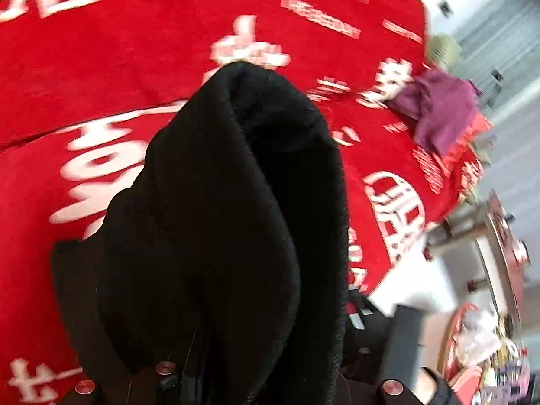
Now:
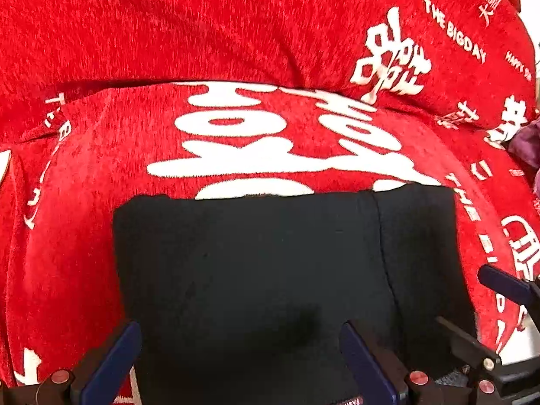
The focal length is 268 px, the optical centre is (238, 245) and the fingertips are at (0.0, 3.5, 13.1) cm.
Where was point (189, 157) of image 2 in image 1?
[77, 201]
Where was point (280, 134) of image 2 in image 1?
[142, 162]
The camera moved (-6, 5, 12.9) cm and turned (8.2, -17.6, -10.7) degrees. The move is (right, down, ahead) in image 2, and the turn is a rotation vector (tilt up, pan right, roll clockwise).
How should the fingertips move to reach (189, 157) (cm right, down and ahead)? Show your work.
In image 1: (77, 201)
Lens distortion: too large to triangulate
Estimated depth ≈ 27.0 cm
Right of the camera ≈ -5.2 cm
Down from the camera ≈ -9.3 cm
Offset = (right, down, depth) − fingertips = (-5.2, -9.3, 27.0) − (0.0, 3.5, 13.1) = (-5.2, -12.8, 13.9) cm
Is that point where the fingertips would close? no
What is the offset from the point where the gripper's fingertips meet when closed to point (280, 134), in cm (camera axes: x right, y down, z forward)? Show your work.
In image 1: (142, 162)
Lens distortion: small
Without the rotation = (142, 162) rotated by (-8.2, 17.6, 10.7) degrees = (241, 198)
Shift in y = 198 − 134 = 64 px
Pixels from centre = 198 − 245 = -47 px
Depth = (focal length × move down − pixels from centre × move ahead) ÷ shift = (268 × 5 − (-47) × 12.9) ÷ 64 = (1340 − (-606.3)) ÷ 64 = 1946.3 ÷ 64 = 30.4 cm
Right of the camera ≈ 5.1 cm
Down from the camera ≈ -13.7 cm
Offset = (right, down, depth) − fingertips = (5.1, -13.7, 30.4) − (0.0, 3.5, 13.1) = (5.1, -17.2, 17.3) cm
Is that point where the fingertips would close? no
